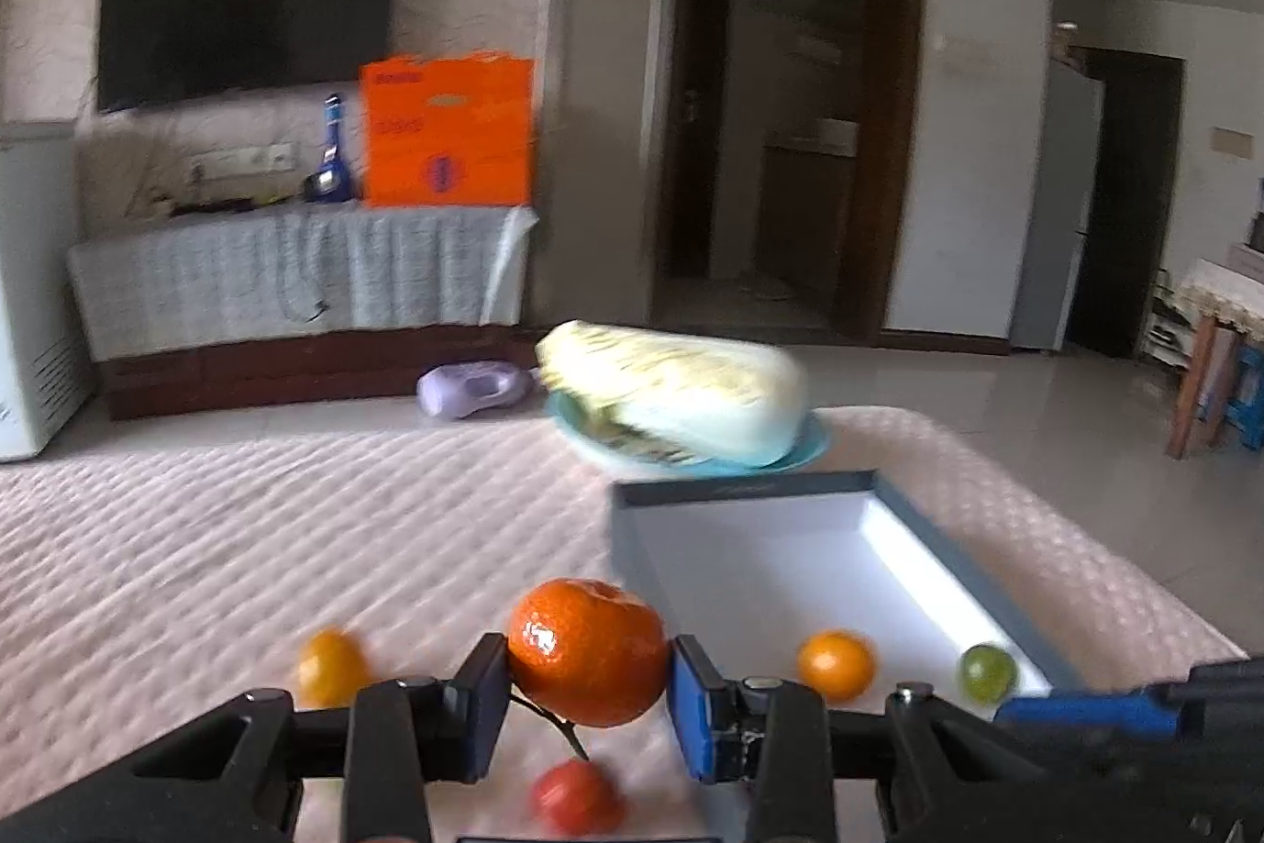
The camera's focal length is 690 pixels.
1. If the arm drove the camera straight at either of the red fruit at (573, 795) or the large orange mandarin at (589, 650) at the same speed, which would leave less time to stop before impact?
The large orange mandarin.
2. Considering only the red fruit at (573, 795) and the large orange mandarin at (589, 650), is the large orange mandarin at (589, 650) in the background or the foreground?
The foreground.
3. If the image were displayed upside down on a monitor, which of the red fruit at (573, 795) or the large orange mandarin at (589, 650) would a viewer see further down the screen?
The large orange mandarin.
